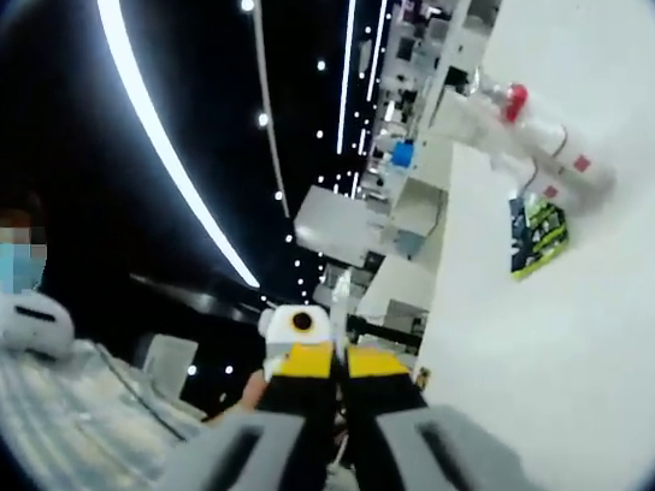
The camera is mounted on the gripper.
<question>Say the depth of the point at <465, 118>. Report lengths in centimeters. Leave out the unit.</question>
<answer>19.3</answer>
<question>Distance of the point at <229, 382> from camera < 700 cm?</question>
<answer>yes</answer>
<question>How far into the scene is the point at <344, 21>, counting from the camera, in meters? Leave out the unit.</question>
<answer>3.375</answer>
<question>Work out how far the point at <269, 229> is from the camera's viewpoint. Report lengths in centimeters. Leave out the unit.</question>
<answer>454.5</answer>
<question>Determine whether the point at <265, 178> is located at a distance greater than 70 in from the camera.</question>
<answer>yes</answer>
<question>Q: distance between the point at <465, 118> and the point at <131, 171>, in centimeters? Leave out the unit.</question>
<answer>256.3</answer>
